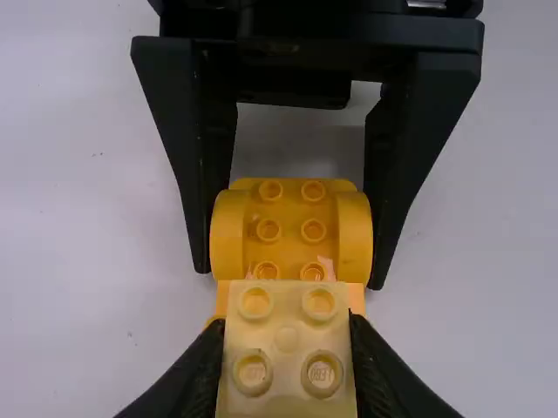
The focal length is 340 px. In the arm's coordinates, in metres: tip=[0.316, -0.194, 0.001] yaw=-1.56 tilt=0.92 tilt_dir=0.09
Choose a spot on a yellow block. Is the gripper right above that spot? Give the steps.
Yellow block: at (277, 228)
Going straight down, the gripper lands at: (288, 335)
Error right in the picture ≈ -0.006 m
Error up in the picture ≈ 0.038 m
Picture right, in the arm's axes = (cos(yaw), sin(yaw)) = (cos(-1.56), sin(-1.56)) = (0.011, -1.000)
Picture up, in the arm's axes = (-sin(yaw), cos(yaw)) = (1.000, 0.011)
Move = error right * picture right + error up * picture up = -0.006 * (0.011, -1.000) + 0.038 * (1.000, 0.011) = (0.038, 0.006) m
Target = tip + move = (0.316, -0.194) + (0.038, 0.006) = (0.354, -0.188) m
Distance to move = sqrt(0.038^2 + 0.006^2) = 0.038 m
Lined up (within 0.02 m)? 0.038 >= 0.02, so no
